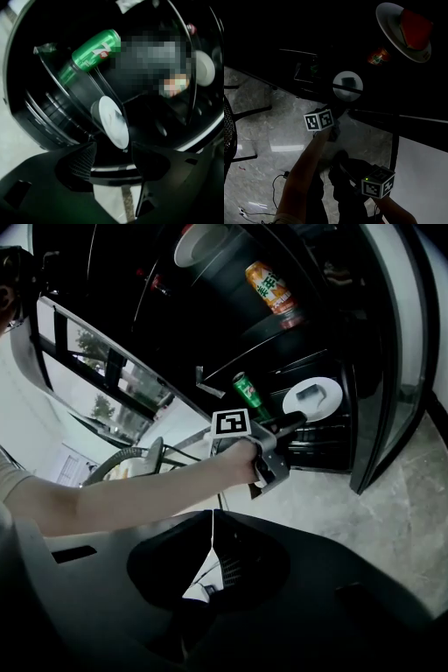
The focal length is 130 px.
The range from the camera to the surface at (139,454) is 0.795m.
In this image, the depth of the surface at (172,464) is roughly 0.567m.
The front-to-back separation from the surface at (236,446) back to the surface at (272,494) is 0.313m.
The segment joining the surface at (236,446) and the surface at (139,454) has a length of 0.835m.
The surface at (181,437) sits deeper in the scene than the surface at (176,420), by 0.200m.
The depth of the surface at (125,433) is 1.634m.
